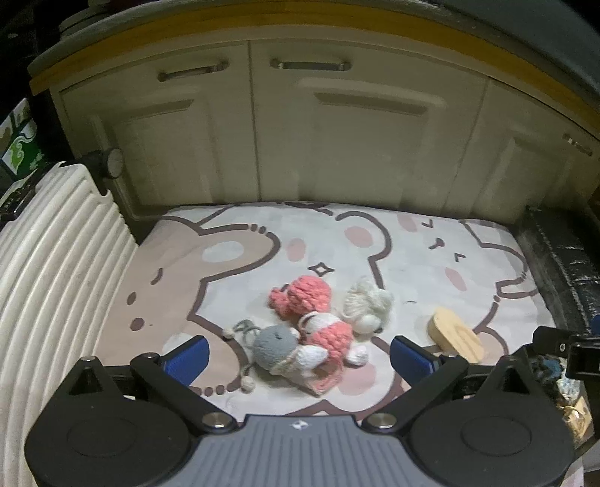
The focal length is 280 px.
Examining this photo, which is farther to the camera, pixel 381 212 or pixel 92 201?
pixel 381 212

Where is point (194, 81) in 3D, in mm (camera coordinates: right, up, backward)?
(-153, 255, -279)

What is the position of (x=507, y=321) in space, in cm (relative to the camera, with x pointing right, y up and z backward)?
(30.3, -7.4, -34.5)

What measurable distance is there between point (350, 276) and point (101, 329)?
37.7 centimetres

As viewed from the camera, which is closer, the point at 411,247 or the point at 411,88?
the point at 411,88

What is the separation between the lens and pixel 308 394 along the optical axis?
0.881ft

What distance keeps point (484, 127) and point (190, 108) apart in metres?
0.443

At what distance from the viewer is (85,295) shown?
0.291 m

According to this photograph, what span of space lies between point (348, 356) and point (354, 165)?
0.954 ft

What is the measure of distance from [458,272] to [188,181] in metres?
0.469

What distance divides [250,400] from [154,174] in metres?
0.383

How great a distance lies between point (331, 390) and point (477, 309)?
253mm

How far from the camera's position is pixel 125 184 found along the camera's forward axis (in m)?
0.395

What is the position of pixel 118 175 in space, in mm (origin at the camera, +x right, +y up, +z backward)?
(-291, 150, -329)

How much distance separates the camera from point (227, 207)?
0.458m

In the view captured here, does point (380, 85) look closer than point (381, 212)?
Yes

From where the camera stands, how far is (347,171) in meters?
0.424

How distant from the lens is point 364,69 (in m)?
0.282

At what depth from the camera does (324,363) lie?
0.911ft

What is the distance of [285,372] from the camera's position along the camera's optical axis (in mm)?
271

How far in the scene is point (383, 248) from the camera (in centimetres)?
42.6
